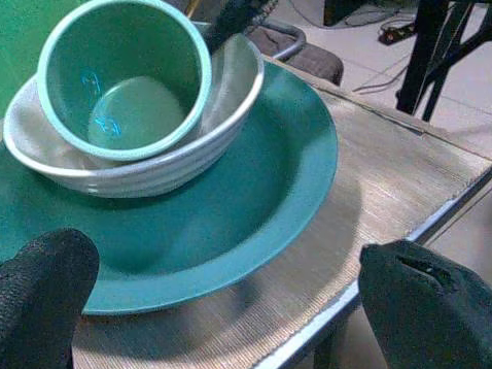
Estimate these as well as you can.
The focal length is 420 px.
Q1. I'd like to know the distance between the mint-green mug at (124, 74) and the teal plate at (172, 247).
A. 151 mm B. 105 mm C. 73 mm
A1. B

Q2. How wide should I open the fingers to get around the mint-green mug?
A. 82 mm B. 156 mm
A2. A

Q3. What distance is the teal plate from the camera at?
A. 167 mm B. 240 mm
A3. B

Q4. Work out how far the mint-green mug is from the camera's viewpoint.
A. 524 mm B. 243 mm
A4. B

